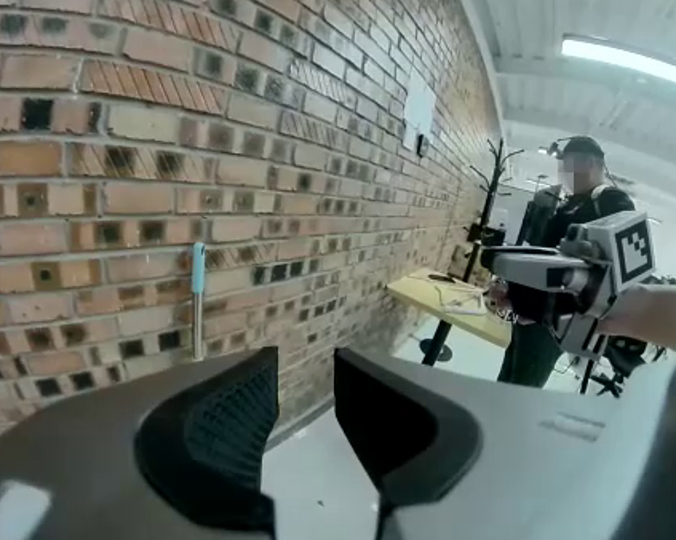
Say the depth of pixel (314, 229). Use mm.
653 mm
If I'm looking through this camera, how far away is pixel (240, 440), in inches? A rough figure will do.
4 in
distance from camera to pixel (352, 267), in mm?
897 mm
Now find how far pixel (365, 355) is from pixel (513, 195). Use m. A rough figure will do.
4.47 m
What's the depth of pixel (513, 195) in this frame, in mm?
3375 mm
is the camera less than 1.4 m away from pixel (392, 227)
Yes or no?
yes
